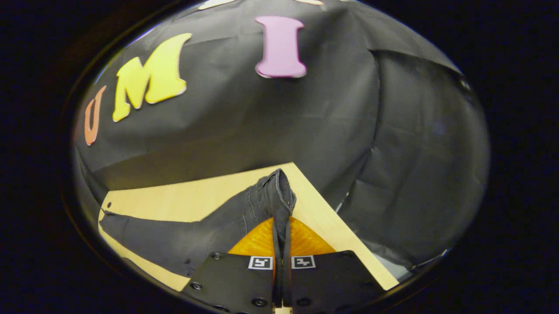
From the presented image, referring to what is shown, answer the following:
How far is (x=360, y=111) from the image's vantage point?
493 mm

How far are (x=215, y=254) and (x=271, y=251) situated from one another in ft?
0.13

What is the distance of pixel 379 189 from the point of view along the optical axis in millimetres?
578

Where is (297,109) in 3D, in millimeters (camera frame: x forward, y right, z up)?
(455, 58, 202)

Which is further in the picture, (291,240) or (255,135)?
(255,135)

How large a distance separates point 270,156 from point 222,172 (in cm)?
19.4

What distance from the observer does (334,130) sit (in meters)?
0.52

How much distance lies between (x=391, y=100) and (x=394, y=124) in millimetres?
120

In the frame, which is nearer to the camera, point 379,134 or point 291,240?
point 291,240

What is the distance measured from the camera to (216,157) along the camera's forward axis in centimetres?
46.2

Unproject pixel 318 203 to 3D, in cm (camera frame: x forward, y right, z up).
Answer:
(35.7, 10.3, -13.2)

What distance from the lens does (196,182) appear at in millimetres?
459

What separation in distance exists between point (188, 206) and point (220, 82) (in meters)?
0.44

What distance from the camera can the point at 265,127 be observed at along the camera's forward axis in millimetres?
461

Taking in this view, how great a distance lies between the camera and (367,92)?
0.44 metres

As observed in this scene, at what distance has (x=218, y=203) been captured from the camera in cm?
36.3

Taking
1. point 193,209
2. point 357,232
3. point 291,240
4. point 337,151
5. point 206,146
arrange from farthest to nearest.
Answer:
1. point 357,232
2. point 337,151
3. point 206,146
4. point 193,209
5. point 291,240

